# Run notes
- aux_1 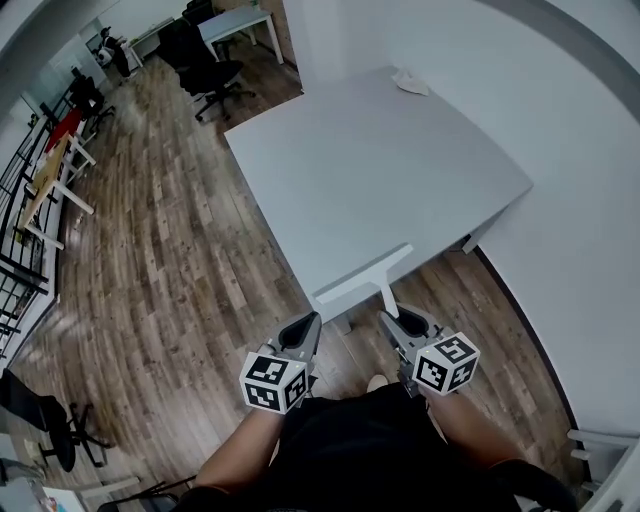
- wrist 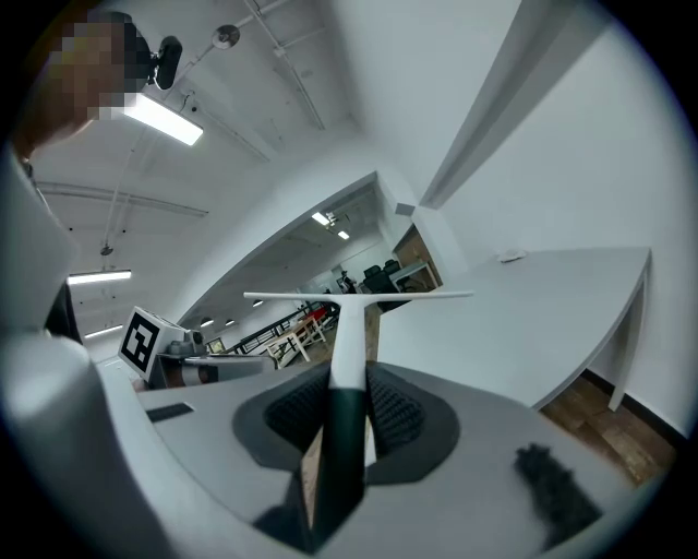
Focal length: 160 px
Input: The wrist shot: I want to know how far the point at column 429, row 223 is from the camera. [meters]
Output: 1.68
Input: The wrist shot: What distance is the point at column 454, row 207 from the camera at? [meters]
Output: 1.29
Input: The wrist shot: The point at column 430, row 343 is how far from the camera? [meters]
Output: 0.54
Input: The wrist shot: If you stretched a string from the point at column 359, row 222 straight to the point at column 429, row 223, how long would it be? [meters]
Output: 4.20
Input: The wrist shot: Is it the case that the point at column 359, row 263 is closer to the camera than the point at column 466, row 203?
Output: no
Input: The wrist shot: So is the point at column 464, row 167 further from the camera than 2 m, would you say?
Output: no
